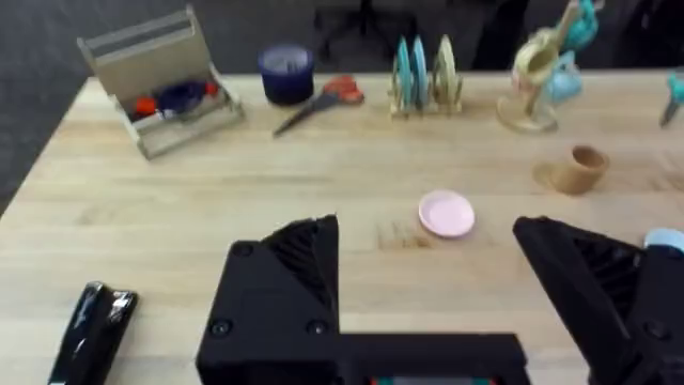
Question: Could you estimate how far the pink plate at (x=446, y=214) is from the camera in centimetres? A rough figure will do.
Answer: Approximately 56cm.

Question: Could you estimate how far the black stapler at (x=92, y=332) is from the camera in centimetres? A rough figure will do.
Answer: Approximately 42cm.

Question: Could you estimate how far point (x=508, y=208) is from the camera in centimetres? A rough figure will do.
Answer: Approximately 57cm.

